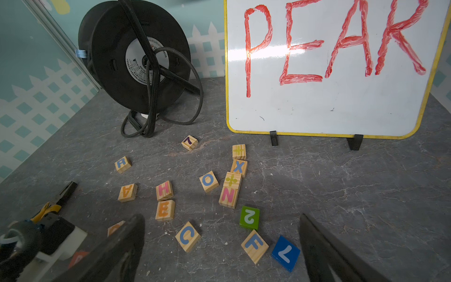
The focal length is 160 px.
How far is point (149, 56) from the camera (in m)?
0.35
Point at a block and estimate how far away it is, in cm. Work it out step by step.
Position in the image: (187, 236)
Opposite edges: (180, 230), (195, 243)
Span in pixels = sqrt((195 - 180)**2 + (243 - 230)**2) = 20 px
Physical span ~ 3.3 cm
Depth = focal length * physical span / span in pixels = 160 * 3.3 / 20 = 26.4 cm
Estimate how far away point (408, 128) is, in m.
0.29
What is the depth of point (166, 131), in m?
0.46
